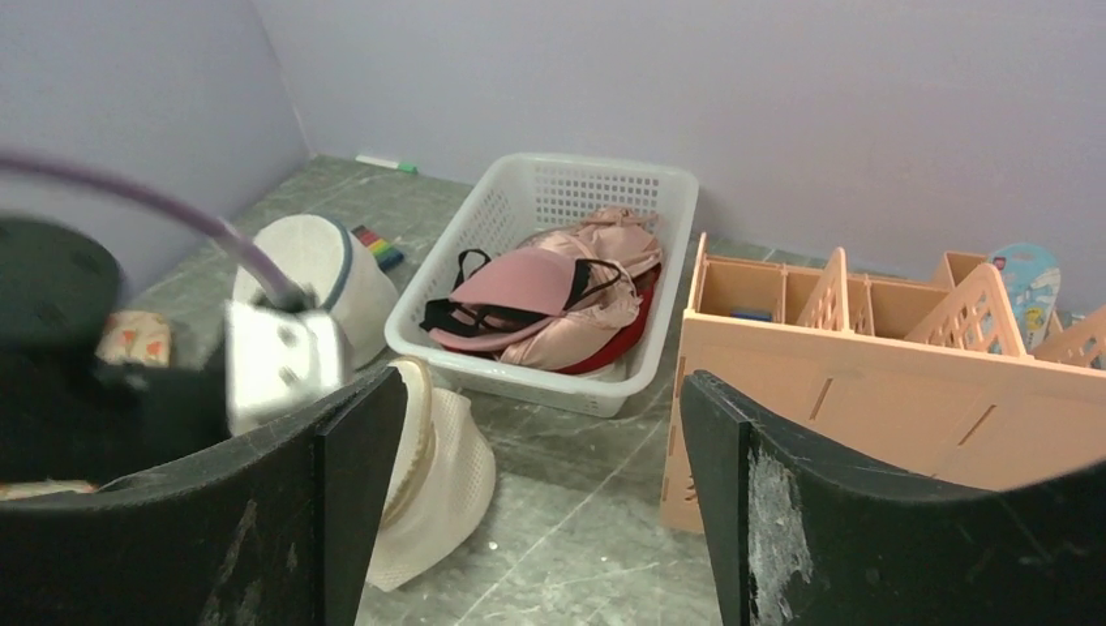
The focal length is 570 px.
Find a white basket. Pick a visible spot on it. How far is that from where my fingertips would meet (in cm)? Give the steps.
Where the fingertips would meet: at (541, 381), depth ~ 14.9 cm
White basket: at (539, 192), depth ~ 75.8 cm
Forward = object depth - fingertip depth = 75.8 - 14.9 = 60.9 cm
Right of the fingertips ~ -2.6 cm
Down from the fingertips ~ -17.7 cm
Distance = sqrt(forward**2 + right**2 + down**2) = sqrt(60.9**2 + (-2.6)**2 + (-17.7)**2) = 63.5 cm
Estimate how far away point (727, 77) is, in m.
0.621
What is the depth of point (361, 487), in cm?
11.7
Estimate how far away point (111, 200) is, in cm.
73.1
